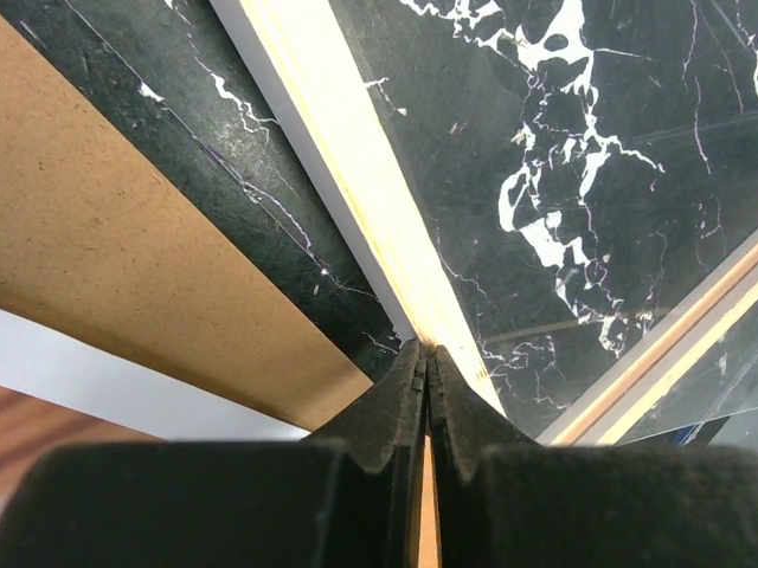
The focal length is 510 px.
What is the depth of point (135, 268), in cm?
10.9
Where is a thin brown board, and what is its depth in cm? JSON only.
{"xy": [82, 247], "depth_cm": 10.1}
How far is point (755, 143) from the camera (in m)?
0.248
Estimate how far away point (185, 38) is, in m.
0.100
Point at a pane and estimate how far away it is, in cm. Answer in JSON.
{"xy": [608, 129], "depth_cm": 18.2}
